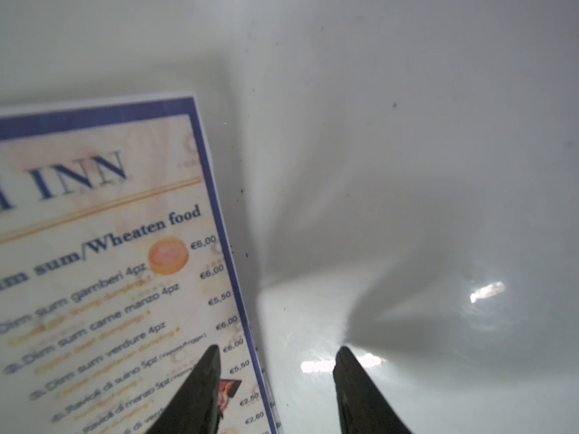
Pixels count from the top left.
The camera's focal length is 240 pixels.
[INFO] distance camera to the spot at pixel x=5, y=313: 68 mm
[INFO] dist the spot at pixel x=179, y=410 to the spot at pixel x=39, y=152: 77 mm
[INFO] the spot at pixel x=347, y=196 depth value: 84 mm
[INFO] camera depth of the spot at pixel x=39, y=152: 67 mm
